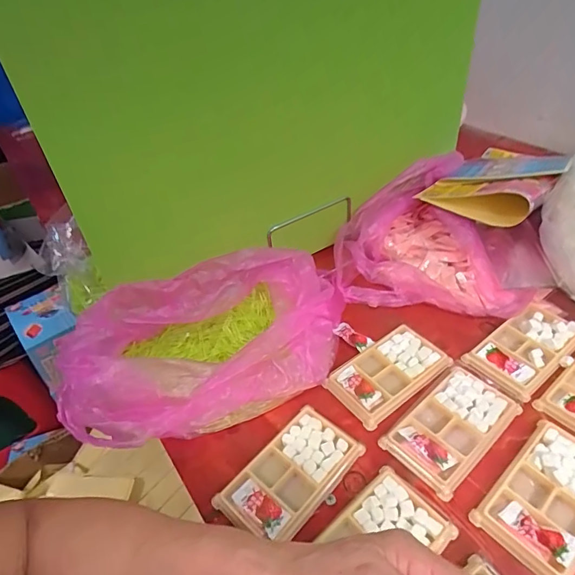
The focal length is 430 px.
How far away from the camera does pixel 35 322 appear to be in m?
0.87

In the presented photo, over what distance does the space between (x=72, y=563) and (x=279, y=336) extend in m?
0.28

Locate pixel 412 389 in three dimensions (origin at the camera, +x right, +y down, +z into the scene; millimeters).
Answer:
(139, 113, 479)

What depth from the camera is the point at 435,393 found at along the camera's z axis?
18.57 inches

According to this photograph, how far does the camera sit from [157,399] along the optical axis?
45.6cm

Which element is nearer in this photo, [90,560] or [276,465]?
[90,560]

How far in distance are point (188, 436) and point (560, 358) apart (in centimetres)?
42.9

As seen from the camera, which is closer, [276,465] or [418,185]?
[276,465]

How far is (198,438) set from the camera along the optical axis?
0.47 meters

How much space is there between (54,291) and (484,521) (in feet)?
3.08

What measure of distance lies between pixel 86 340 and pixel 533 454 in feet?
1.55

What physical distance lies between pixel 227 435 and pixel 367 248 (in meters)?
0.33

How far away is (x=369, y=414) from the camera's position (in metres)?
0.46

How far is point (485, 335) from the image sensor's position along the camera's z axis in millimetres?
540

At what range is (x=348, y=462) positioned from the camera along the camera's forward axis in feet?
1.39

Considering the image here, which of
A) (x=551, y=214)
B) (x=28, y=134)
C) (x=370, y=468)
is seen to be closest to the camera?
(x=370, y=468)

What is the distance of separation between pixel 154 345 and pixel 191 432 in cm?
13.8

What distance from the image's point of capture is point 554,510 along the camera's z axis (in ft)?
1.25

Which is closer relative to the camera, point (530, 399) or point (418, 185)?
point (530, 399)

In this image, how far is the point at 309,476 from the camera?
1.362ft

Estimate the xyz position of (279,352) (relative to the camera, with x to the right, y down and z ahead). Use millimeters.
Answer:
(-9, 73, 486)

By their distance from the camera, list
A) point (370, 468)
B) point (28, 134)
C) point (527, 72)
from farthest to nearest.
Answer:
1. point (28, 134)
2. point (527, 72)
3. point (370, 468)

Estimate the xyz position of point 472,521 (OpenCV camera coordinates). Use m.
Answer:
(0.164, 0.207, 0.378)
